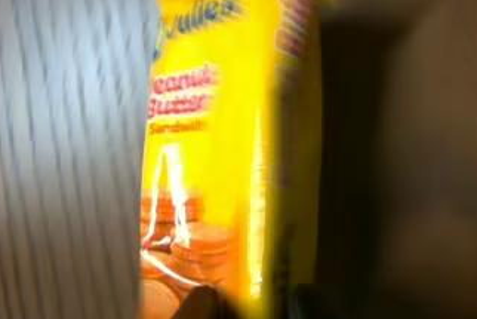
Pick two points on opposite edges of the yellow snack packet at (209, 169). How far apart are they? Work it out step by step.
Real span ≈ 3.8 cm
Opposite edges: (143, 168), (317, 171)
Span in pixels = √((317 - 143)² + (171 - 168)²) = 174 px
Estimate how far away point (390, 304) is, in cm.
13.5
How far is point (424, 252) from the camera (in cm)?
13.2
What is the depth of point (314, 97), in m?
0.097
